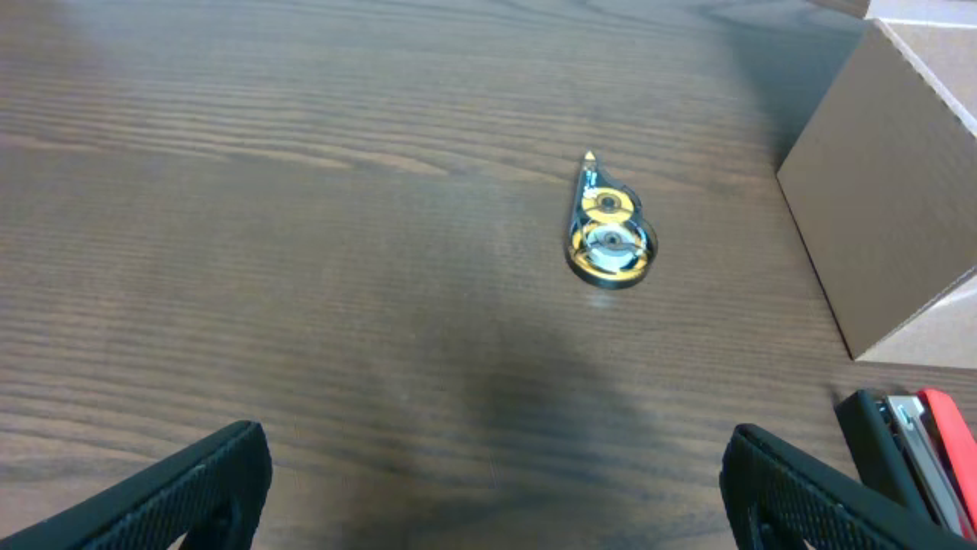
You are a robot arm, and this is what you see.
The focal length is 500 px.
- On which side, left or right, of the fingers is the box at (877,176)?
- Going by the photo, right.
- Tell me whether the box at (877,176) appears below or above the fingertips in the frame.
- The box at (877,176) appears above the fingertips in the frame.
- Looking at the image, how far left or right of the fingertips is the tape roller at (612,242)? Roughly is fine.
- It comes to 6 cm to the right.
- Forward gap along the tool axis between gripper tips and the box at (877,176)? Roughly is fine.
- Around 15 cm forward.
